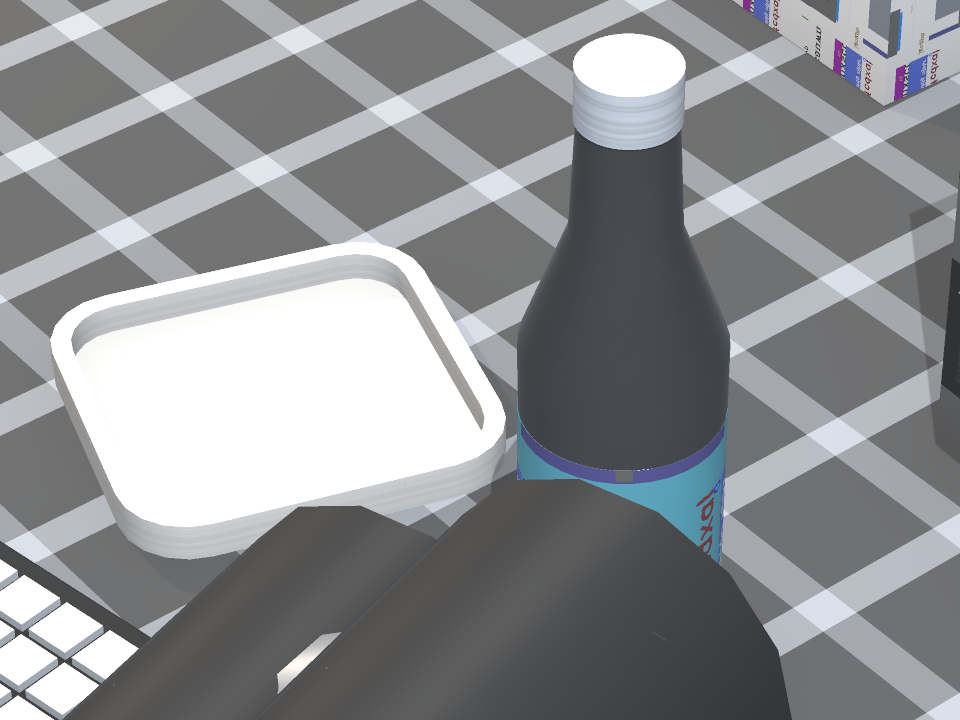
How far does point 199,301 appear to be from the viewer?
1.29 meters

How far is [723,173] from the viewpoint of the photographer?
1.36 meters

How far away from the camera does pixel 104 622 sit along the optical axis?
3.805ft

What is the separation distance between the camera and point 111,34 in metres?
1.44

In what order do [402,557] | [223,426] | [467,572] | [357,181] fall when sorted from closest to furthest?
[467,572]
[402,557]
[223,426]
[357,181]

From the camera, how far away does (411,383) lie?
49.86 inches

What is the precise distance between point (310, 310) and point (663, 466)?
26.6cm

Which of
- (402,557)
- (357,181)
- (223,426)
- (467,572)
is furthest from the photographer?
(357,181)

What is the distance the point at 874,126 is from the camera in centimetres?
138.5

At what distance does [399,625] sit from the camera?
0.78 metres

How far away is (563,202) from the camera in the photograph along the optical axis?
1350 mm

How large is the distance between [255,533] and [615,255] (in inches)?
8.75

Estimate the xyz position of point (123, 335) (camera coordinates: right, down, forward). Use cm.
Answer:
(-12.1, -0.8, 128.8)

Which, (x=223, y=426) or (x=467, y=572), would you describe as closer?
(x=467, y=572)

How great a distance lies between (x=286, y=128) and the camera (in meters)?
1.39

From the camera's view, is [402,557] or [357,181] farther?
[357,181]

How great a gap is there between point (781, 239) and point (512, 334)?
108 mm

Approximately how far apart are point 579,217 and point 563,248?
0.02 m

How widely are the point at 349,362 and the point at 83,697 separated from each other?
0.628 ft

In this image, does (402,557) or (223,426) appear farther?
(223,426)

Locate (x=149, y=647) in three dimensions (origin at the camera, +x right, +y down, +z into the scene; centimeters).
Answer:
(-7.2, 6.3, 83.0)

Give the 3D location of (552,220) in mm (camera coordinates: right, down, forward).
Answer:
(26, -49, 1342)

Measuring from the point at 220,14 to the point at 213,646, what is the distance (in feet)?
2.16
